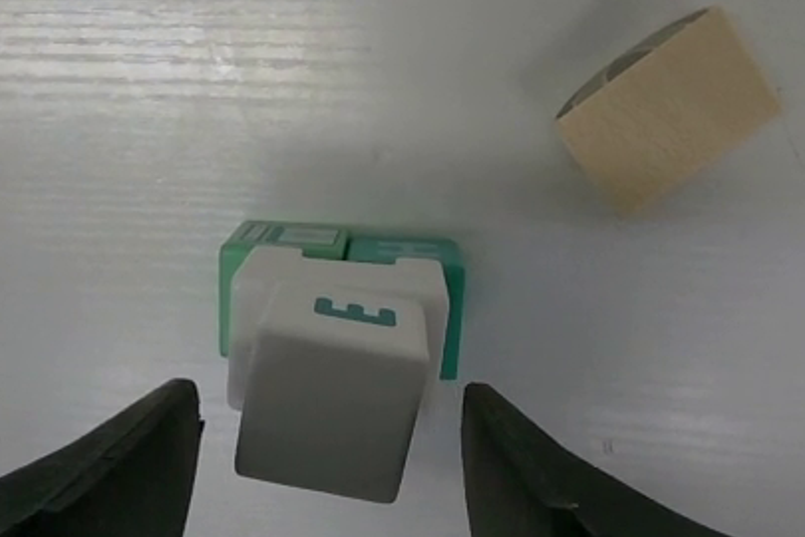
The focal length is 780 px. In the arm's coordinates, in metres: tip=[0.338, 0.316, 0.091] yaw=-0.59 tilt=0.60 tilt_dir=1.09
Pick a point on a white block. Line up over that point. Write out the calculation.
White block: pixel (342, 362)
Where the gripper would land: (326, 402)
Error right in the picture ~ 0.005 m
Error up in the picture ~ 0.014 m
Picture right, in the arm's axes = (cos(yaw), sin(yaw)) = (cos(-0.59), sin(-0.59)) = (0.831, -0.556)
Picture up, in the arm's axes = (-sin(yaw), cos(yaw)) = (0.556, 0.831)
Move = error right * picture right + error up * picture up = 0.005 * (0.831, -0.556) + 0.014 * (0.556, 0.831) = (0.012, 0.009) m
Target = tip + move = (0.338, 0.316) + (0.012, 0.009) = (0.350, 0.325) m
Distance to move = sqrt(0.012**2 + 0.009**2) = 0.015 m
Lined up before moving (within 0.02 m)? 0.015 < 0.02, so yes
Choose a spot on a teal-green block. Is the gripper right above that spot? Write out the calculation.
Teal-green block: pixel (408, 249)
Where the gripper would land: (326, 402)
Error right in the picture ~ 0.014 m
Error up in the picture ~ 0.018 m
Picture right, in the arm's axes = (cos(yaw), sin(yaw)) = (cos(-0.59), sin(-0.59)) = (0.831, -0.556)
Picture up, in the arm's axes = (-sin(yaw), cos(yaw)) = (0.556, 0.831)
Move = error right * picture right + error up * picture up = 0.014 * (0.831, -0.556) + 0.018 * (0.556, 0.831) = (0.022, 0.007) m
Target = tip + move = (0.338, 0.316) + (0.022, 0.007) = (0.360, 0.323) m
Distance to move = sqrt(0.022**2 + 0.007**2) = 0.023 m
Lined up (within 0.02 m)? 0.023 >= 0.02, so no
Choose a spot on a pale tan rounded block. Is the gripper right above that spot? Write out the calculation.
Pale tan rounded block: pixel (686, 94)
Where the gripper would land: (326, 402)
Error right in the picture ~ 0.078 m
Error up in the picture ~ 0.057 m
Picture right, in the arm's axes = (cos(yaw), sin(yaw)) = (cos(-0.59), sin(-0.59)) = (0.831, -0.556)
Picture up, in the arm's axes = (-sin(yaw), cos(yaw)) = (0.556, 0.831)
Move = error right * picture right + error up * picture up = 0.078 * (0.831, -0.556) + 0.057 * (0.556, 0.831) = (0.097, 0.004) m
Target = tip + move = (0.338, 0.316) + (0.097, 0.004) = (0.435, 0.320) m
Distance to move = sqrt(0.097**2 + 0.004**2) = 0.097 m
Lined up (within 0.02 m)? 0.097 >= 0.02, so no
